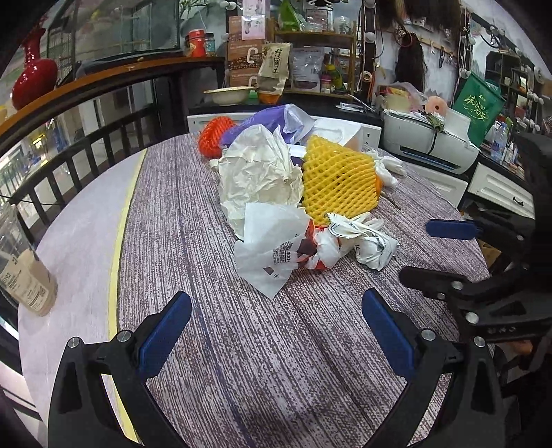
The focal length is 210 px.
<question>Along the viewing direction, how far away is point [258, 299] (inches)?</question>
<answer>It's about 6.6 in away.</answer>
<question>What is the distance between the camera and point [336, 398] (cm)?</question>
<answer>Maybe 10.6 cm.</answer>
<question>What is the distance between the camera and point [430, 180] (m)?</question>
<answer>It's about 0.661 m away.</answer>
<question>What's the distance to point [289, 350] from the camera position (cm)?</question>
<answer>About 13.6 cm from the camera.</answer>
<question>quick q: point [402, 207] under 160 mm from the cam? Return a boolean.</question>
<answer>false</answer>
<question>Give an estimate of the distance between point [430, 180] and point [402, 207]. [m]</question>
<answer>Around 0.602 m, point to point.</answer>
